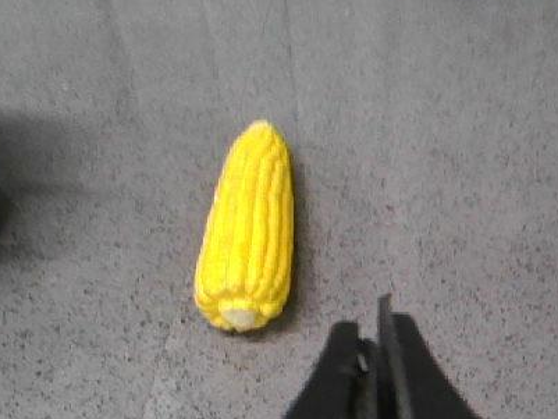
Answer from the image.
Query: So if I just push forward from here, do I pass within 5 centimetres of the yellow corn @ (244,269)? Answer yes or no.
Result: No.
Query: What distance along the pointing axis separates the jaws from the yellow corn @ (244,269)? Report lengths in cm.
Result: Around 22.2 centimetres.
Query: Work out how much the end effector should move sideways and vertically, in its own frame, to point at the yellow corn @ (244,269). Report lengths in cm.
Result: Left: 6.6 centimetres and down: 9.6 centimetres.
